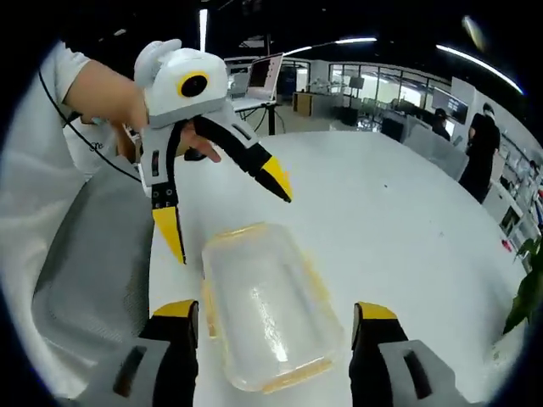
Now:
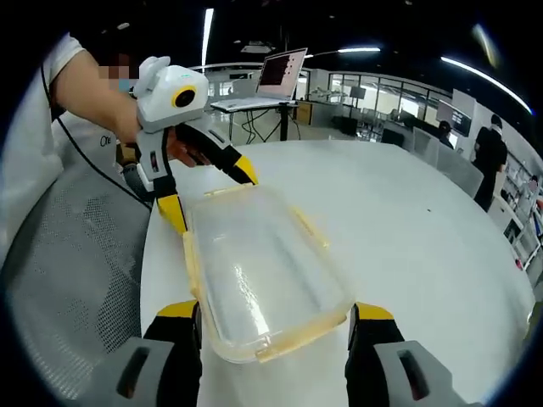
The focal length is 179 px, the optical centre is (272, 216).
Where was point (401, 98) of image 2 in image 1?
[402, 87]
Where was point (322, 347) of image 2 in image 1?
[256, 267]
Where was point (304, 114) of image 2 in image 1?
[303, 105]
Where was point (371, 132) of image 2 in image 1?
[372, 122]
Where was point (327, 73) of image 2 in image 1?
[327, 64]
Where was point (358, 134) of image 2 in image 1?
[359, 124]
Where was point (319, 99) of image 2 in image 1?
[319, 90]
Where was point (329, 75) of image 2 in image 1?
[329, 66]
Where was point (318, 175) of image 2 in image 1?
[286, 161]
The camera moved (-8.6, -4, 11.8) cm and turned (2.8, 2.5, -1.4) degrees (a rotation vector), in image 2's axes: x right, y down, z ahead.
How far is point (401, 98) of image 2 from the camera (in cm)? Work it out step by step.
In image 1: (402, 87)
Lens distortion: too large to triangulate
Depth ≈ 312.2 cm
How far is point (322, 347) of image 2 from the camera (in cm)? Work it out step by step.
In image 1: (256, 267)
Lens distortion: too large to triangulate
Depth ≈ 13.7 cm
